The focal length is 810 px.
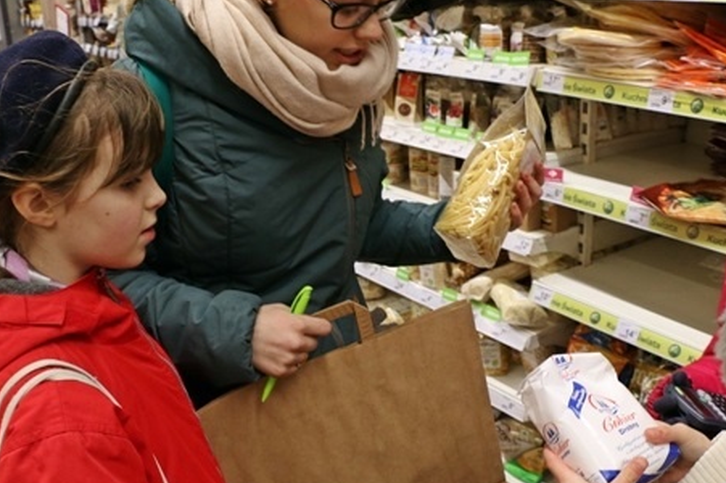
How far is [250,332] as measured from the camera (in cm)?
113

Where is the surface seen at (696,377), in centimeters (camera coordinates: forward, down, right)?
(142, 24, 60)

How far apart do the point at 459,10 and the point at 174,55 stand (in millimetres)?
1575

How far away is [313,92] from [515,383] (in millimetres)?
1660

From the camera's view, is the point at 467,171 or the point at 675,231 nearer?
the point at 467,171

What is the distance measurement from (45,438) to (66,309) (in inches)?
6.1

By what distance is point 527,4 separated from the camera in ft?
7.91

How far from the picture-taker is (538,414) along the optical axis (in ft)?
3.60

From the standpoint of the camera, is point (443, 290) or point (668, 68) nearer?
point (668, 68)

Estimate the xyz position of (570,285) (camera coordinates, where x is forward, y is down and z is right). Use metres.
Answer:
(2.24, 0.12, 0.58)

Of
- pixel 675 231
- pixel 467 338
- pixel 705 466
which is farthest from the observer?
pixel 675 231

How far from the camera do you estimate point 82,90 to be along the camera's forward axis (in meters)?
0.97

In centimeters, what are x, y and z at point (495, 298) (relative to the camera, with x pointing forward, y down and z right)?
(254, 18, 42)

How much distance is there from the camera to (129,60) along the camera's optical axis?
3.97 feet

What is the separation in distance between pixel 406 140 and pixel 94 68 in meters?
1.82

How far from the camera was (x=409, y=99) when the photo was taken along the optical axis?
9.24 ft

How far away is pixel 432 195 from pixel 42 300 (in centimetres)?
211

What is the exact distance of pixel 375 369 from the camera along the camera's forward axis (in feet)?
3.97

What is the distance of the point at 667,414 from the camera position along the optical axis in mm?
1322

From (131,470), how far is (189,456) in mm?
138

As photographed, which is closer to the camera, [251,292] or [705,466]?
[705,466]

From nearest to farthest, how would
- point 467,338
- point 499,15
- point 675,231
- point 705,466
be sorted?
point 705,466 → point 467,338 → point 675,231 → point 499,15

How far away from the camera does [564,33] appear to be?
6.68ft
